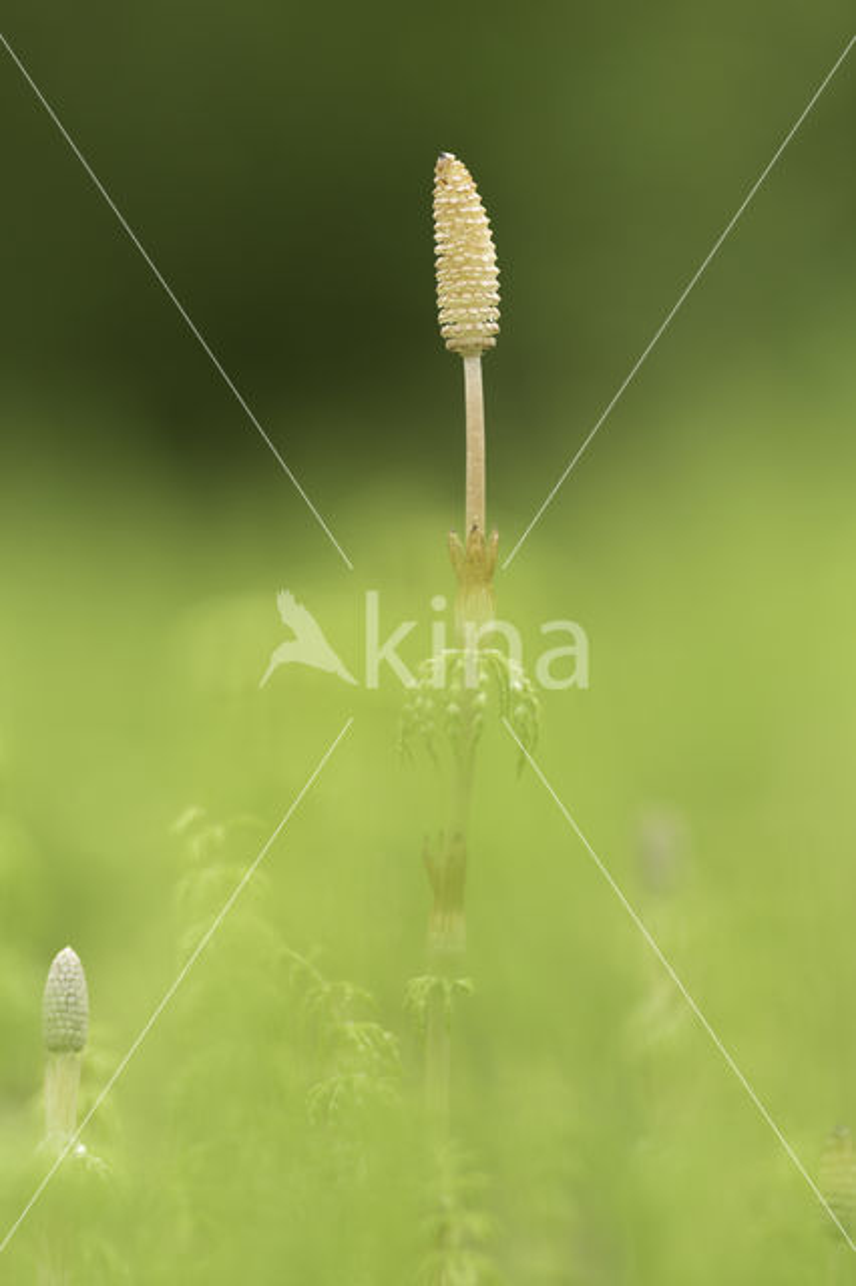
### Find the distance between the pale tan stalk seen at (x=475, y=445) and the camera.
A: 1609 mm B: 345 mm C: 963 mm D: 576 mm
B

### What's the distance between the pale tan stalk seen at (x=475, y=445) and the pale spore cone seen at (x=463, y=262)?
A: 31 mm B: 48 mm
A

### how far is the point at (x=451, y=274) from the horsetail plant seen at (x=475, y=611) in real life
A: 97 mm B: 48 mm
B

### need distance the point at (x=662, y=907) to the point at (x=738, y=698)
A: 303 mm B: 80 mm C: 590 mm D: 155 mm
D

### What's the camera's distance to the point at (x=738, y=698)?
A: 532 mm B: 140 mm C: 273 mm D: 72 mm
A

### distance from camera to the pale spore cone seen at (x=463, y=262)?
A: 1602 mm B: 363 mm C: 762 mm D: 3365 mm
B

